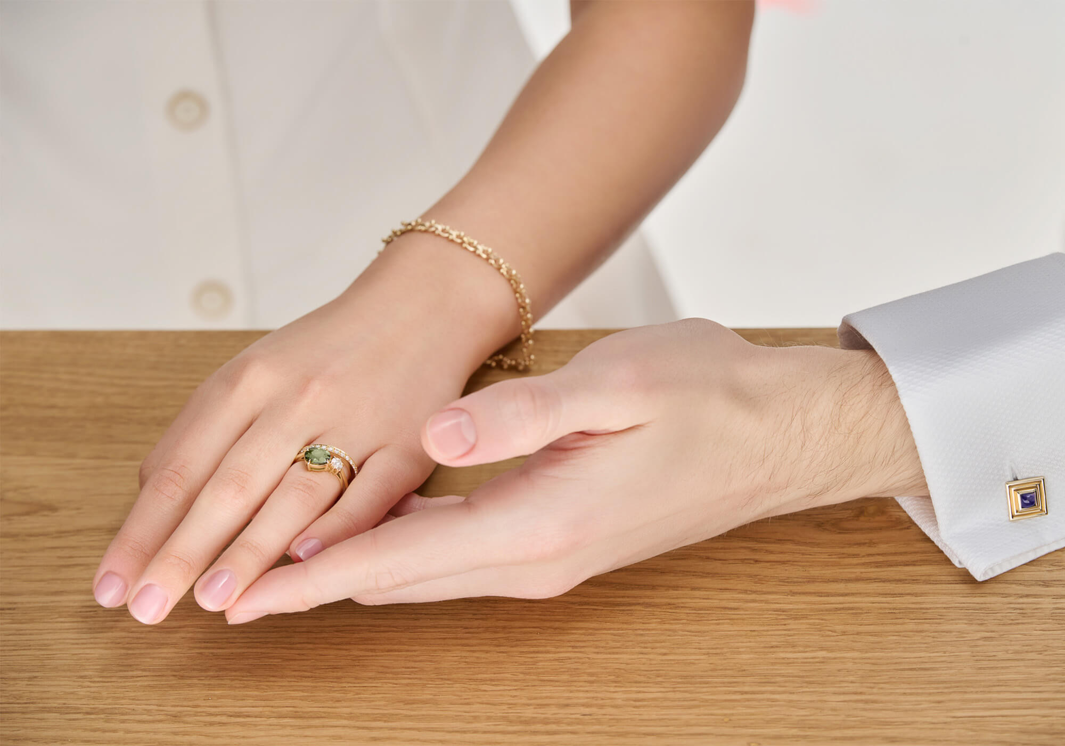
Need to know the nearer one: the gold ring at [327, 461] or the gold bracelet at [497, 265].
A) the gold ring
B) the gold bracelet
A) the gold ring
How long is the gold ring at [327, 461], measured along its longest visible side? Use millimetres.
19 millimeters.
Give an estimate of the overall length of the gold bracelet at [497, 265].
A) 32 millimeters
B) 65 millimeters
B) 65 millimeters
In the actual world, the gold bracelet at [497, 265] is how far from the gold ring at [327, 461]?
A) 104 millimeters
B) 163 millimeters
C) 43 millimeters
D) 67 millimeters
A) 104 millimeters
